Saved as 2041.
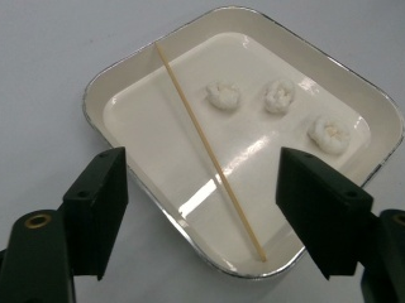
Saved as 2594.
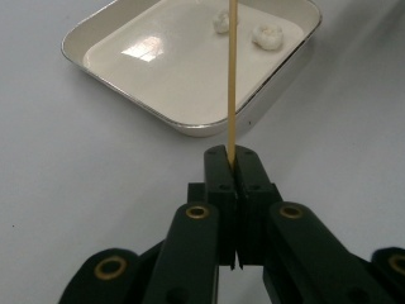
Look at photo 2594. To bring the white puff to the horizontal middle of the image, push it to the left.
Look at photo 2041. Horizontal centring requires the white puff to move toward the left.
